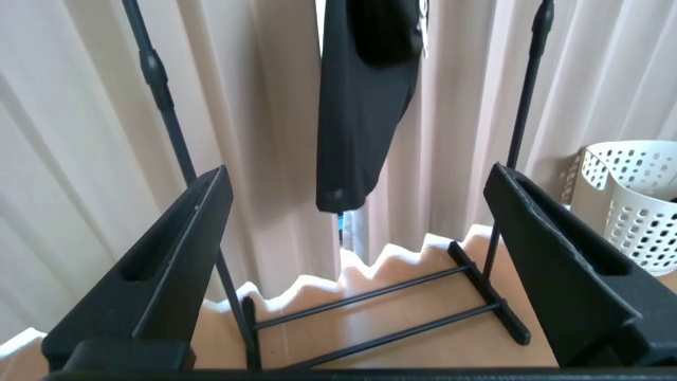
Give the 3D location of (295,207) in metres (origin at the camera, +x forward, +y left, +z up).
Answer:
(1.063, 0.123, -0.052)

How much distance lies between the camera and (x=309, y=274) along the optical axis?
1.225 meters

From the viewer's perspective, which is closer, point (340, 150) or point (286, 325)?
point (340, 150)

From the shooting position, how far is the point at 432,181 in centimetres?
114.2

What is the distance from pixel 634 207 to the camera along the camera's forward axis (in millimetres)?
971

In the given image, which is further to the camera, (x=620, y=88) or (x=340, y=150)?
(x=620, y=88)

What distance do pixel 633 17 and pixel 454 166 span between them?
24.51 inches

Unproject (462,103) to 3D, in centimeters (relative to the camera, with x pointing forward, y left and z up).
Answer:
(98.8, -36.2, 25.1)

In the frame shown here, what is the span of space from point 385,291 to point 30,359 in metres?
1.170

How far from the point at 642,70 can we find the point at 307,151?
3.527 ft

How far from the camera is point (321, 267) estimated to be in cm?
119.6

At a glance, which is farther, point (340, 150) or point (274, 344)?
point (274, 344)

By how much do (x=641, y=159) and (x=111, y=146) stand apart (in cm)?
166.6

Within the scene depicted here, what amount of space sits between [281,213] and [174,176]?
31.9cm

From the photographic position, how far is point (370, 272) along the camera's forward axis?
1.235 m

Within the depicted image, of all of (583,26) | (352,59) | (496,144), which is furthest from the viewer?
(496,144)

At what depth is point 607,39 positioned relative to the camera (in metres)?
0.960

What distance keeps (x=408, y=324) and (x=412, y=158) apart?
0.506 metres

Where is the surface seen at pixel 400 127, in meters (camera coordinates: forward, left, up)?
(0.983, -0.182, 0.180)

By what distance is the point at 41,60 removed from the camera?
705 mm

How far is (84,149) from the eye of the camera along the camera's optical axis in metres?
0.817

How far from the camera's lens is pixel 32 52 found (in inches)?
27.33

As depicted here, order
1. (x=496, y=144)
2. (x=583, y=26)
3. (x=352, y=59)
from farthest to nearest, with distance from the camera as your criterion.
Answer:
(x=496, y=144) → (x=583, y=26) → (x=352, y=59)
